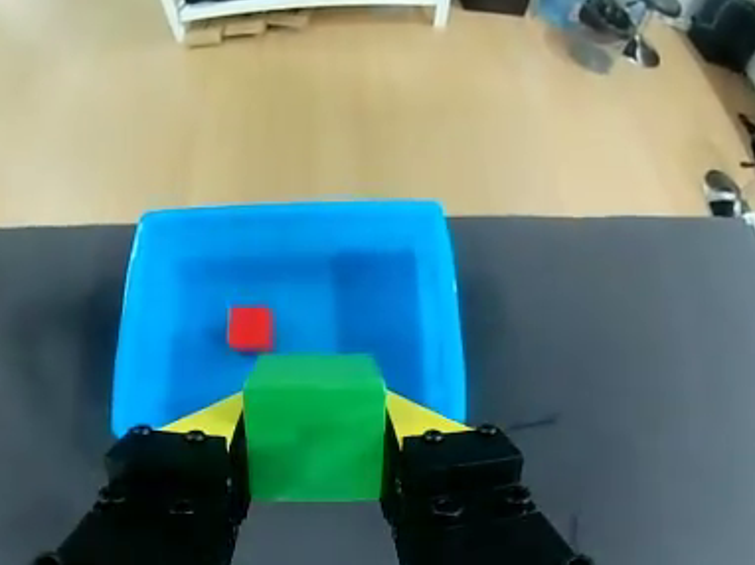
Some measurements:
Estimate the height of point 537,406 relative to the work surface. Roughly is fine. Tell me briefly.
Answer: It's 0mm up.
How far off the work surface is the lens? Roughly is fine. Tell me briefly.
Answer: The camera is at 326mm.
